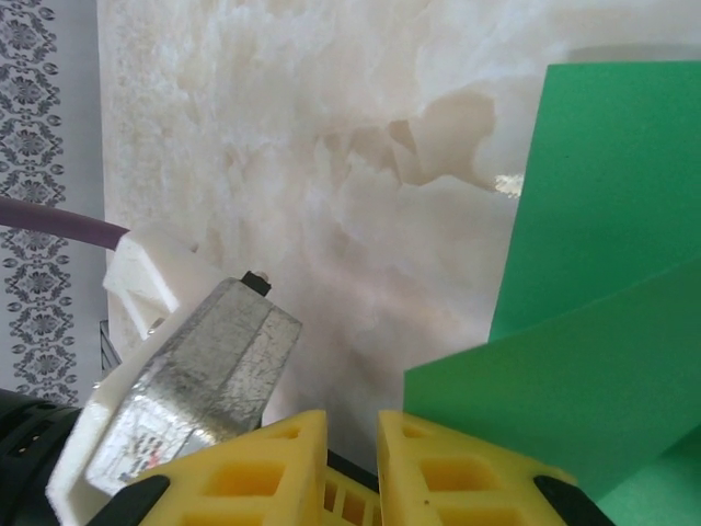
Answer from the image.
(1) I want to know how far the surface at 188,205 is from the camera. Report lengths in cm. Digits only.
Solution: 29.1
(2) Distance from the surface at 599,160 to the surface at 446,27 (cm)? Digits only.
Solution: 5.9
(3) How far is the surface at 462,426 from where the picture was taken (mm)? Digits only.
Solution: 81
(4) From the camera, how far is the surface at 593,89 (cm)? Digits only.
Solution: 9.2
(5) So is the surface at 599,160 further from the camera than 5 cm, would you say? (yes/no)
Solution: yes
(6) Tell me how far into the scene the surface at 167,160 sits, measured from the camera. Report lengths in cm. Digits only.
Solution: 32.0
